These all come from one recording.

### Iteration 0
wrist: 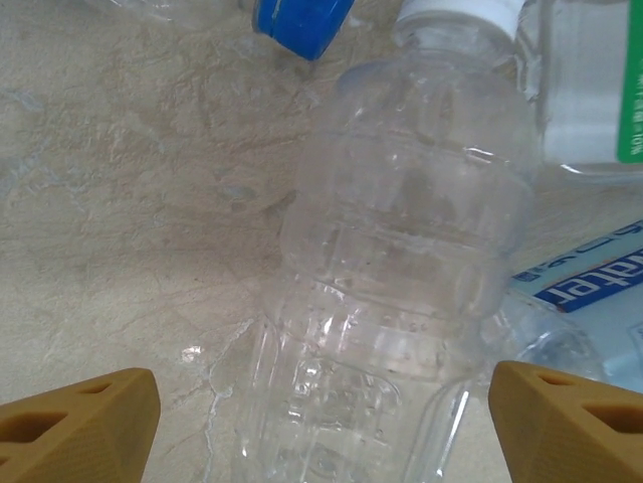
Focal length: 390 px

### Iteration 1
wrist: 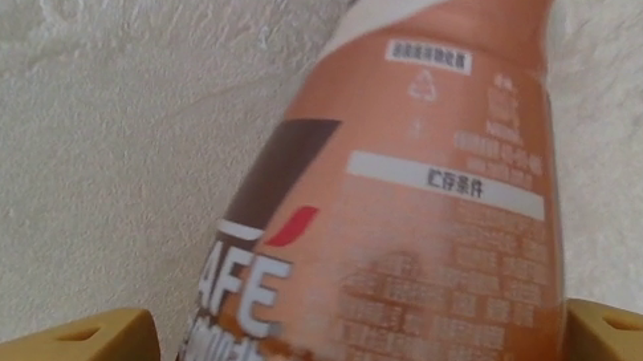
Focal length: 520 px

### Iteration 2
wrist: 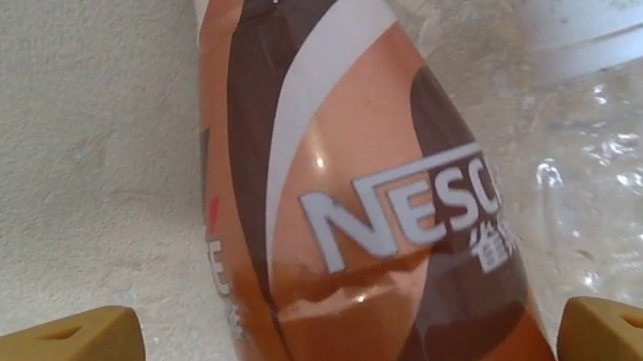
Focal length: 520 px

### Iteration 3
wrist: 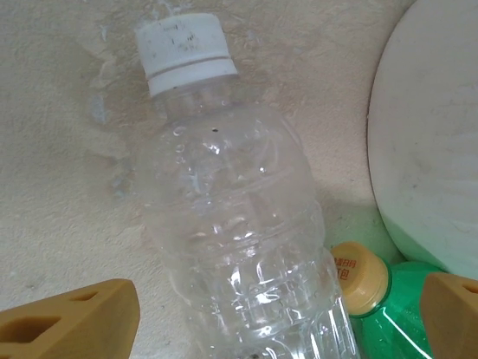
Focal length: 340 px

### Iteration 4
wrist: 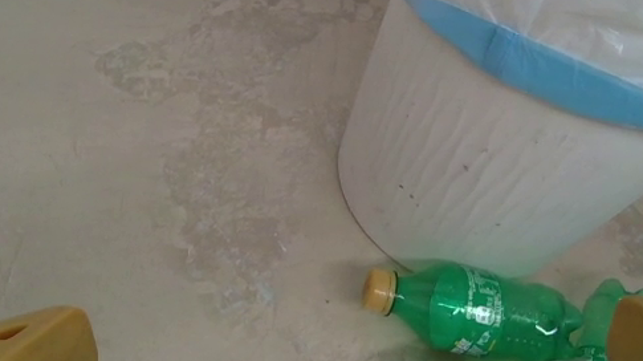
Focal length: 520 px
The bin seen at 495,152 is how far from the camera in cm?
30.7 centimeters.

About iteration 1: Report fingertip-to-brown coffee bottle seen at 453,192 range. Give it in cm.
4.1 centimeters.

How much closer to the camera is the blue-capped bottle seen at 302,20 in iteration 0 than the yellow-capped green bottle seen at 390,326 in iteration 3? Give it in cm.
5.8 centimeters.

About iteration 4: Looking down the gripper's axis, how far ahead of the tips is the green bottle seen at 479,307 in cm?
19.8 centimeters.

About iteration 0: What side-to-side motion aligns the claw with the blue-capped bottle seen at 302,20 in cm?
0.5 centimeters to the left.

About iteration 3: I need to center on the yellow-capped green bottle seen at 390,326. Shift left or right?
Right.

